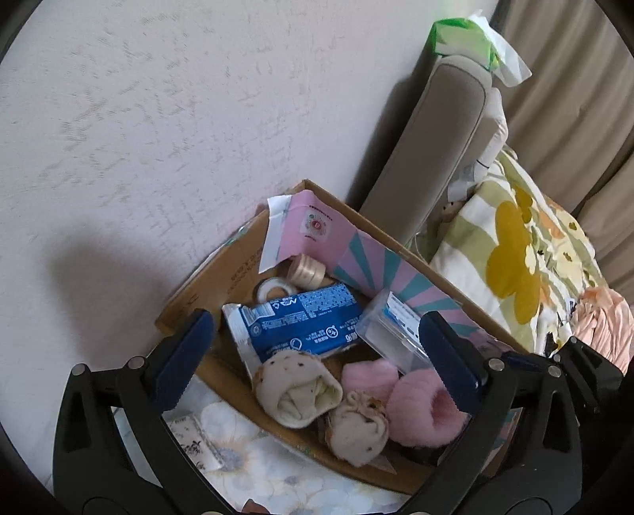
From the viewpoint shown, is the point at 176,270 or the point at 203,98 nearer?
the point at 203,98

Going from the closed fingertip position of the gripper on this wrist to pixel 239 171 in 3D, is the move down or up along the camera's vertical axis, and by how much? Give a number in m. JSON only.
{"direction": "up", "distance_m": 0.092}

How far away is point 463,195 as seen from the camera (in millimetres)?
472

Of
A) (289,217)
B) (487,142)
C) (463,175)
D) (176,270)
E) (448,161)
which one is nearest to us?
(176,270)

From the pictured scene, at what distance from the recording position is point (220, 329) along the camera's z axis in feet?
0.695

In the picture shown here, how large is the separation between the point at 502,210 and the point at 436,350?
1.637 feet

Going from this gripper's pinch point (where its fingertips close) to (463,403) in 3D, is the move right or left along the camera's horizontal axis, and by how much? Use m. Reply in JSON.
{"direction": "right", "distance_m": 0.051}

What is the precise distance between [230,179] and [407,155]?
28.0 cm

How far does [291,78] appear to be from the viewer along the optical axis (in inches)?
5.27

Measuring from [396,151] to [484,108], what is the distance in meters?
0.159

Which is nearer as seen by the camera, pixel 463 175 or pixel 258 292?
pixel 258 292

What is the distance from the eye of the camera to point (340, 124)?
24.3cm

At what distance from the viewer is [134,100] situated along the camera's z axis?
6.2 cm

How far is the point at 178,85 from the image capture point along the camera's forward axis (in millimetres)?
76

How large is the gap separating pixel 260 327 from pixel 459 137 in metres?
0.319

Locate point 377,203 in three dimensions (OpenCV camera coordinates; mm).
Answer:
(111, -91, 426)

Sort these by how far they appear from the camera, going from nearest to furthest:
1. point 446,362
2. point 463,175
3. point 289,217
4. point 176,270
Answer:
point 446,362, point 176,270, point 289,217, point 463,175

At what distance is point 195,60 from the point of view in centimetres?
7.3

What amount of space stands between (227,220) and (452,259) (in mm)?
444

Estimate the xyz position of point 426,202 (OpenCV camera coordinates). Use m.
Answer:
(0.176, -0.083, 0.358)

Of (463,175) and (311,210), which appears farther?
(463,175)

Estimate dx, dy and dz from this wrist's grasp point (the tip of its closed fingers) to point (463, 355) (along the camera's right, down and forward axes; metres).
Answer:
(0.051, 0.001, -0.062)

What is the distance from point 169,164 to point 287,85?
9.4cm

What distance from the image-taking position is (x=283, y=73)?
0.409 ft

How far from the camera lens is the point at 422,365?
0.182 meters

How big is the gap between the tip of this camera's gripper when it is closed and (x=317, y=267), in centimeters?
13.1

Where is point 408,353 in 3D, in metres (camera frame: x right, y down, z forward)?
(0.079, 0.086, 0.187)
